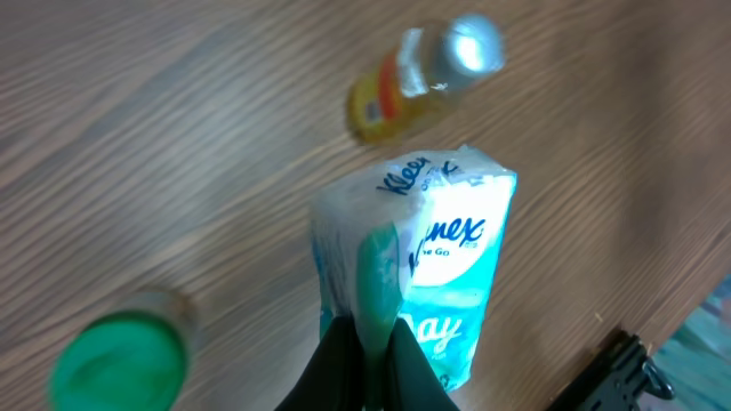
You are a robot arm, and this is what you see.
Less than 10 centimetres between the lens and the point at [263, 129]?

No.

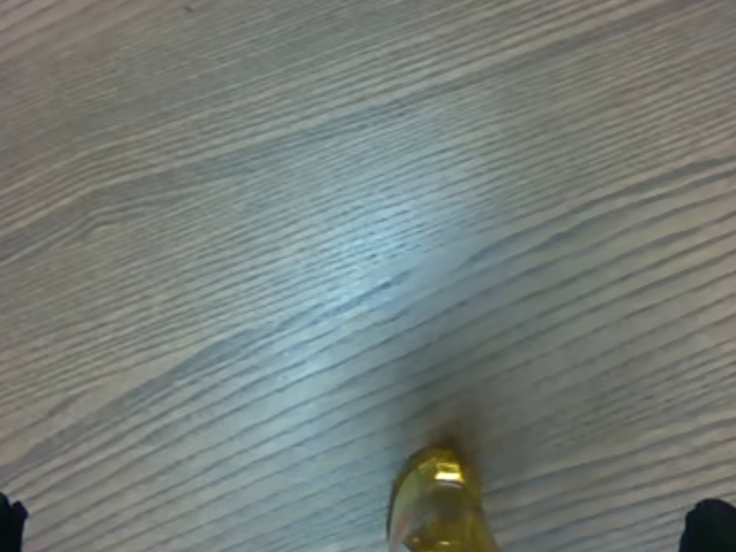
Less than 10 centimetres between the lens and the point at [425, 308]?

No.

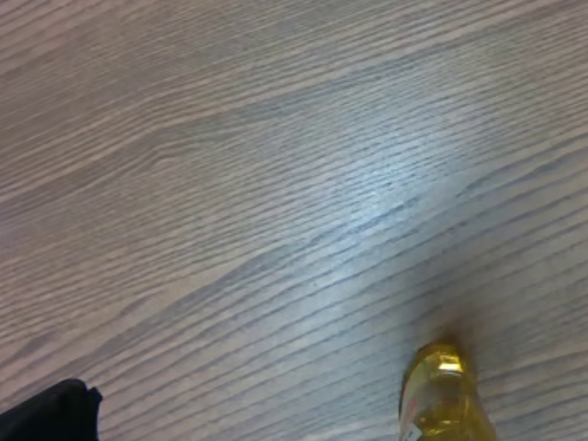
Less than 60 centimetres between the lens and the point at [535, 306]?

Yes.

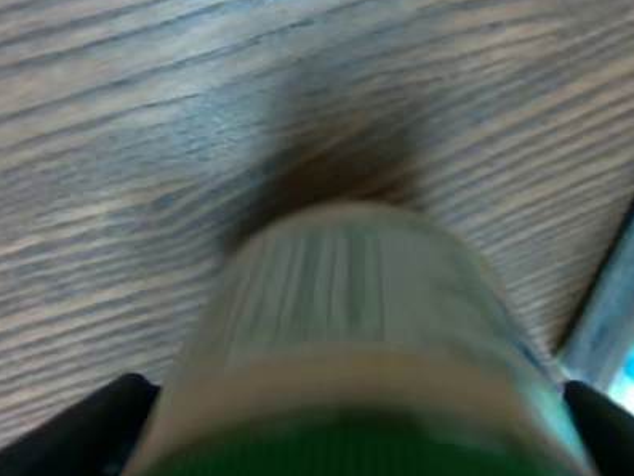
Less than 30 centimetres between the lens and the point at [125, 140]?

Yes.

